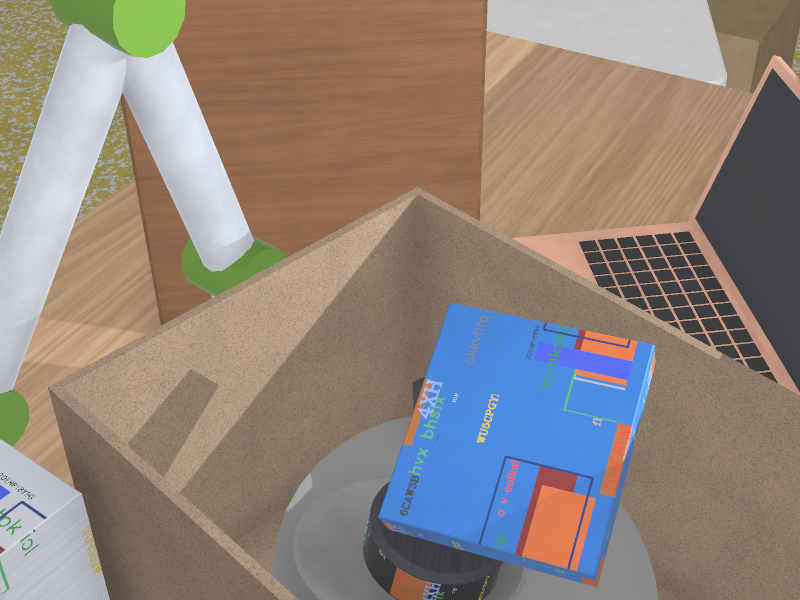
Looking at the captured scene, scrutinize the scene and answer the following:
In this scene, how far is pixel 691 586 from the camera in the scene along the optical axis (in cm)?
80.3

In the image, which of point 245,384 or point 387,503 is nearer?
point 387,503

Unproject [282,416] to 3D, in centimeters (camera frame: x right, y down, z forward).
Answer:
(-8.4, 8.3, 83.7)

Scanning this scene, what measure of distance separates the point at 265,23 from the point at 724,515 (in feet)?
1.57

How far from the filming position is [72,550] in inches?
27.04

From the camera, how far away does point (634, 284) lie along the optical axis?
42.82 inches

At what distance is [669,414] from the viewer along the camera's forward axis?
74.2cm

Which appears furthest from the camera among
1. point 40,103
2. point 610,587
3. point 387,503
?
point 40,103

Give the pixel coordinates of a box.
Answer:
(521, 442)

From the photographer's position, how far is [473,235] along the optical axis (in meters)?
0.81

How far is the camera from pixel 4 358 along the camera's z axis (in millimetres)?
828

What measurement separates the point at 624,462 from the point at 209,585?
0.23m

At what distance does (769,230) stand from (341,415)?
0.42 metres

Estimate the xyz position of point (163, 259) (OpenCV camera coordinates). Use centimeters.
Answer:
(-20.2, -3.5, 100.4)

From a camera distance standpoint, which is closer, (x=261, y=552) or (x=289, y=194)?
(x=261, y=552)

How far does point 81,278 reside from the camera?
1125 mm

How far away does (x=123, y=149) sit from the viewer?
2.73m

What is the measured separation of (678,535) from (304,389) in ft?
0.91
